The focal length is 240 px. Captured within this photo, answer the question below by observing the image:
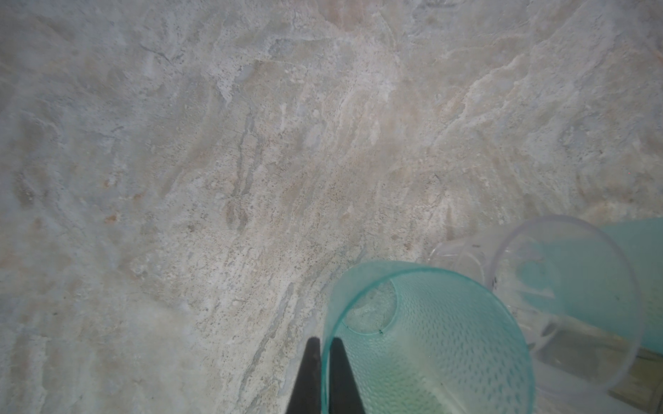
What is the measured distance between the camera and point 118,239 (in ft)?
0.635

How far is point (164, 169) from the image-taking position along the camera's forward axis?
0.668 ft

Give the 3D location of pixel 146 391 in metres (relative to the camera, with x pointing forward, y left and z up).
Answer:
(0.181, 0.144, -0.134)

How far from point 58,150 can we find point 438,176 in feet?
1.078

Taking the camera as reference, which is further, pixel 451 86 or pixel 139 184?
pixel 451 86

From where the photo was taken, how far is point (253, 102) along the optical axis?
217 mm

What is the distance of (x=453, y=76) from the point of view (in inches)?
9.24

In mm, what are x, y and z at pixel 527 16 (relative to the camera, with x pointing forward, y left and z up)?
(249, -199, 180)

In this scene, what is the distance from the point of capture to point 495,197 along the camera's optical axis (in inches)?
8.75

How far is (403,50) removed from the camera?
23.4cm

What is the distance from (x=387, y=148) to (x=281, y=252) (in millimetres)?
129

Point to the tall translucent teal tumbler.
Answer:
(428,345)

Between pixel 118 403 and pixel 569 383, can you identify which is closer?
pixel 118 403

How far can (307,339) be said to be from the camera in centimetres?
19.4

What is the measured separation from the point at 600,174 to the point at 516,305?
14.8 centimetres

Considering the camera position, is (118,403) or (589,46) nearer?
(118,403)

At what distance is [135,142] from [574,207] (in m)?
0.400

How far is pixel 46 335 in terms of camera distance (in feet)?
0.592
